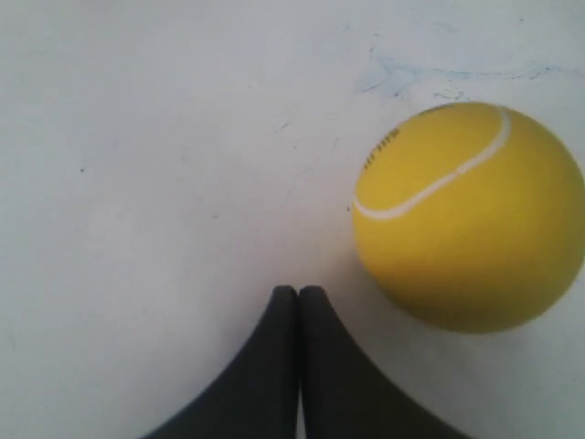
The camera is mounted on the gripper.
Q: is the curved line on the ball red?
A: no, the curved line on the ball is white.
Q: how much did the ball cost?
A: i can't tell what the ball cost from a photo.
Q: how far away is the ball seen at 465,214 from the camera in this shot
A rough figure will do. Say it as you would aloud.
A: ninety-nine millimetres
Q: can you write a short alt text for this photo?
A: a yellow ball with a curved white line rests on a scuffed white surface near the dark tips of a gripper.
